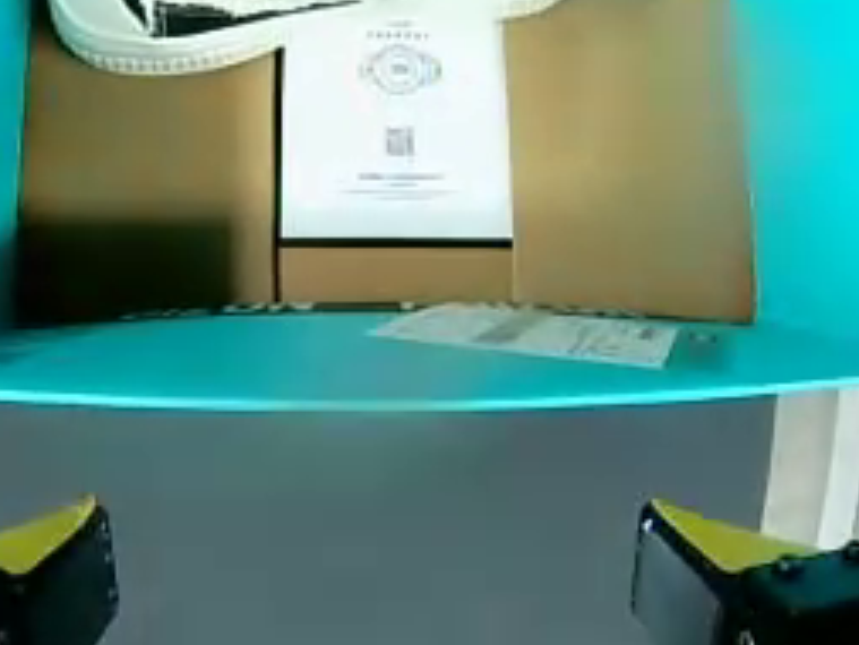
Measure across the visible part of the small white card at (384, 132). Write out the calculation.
Actual size ≈ 11.2 cm
Endpoints: (283, 132), (507, 132)
Size in the image = 507 - 283 = 224 px
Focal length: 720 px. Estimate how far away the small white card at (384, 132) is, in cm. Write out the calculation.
Distance from the camera = focal length · actual size / size in the image = 720 · 11.2 / 224 = 36.0 cm
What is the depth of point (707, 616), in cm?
8.3
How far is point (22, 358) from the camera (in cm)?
24.2
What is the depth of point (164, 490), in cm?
34.9
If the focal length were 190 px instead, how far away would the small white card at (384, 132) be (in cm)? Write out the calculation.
Distance from the camera = focal length · actual size / size in the image = 190 · 11.2 / 224 = 9.5 cm
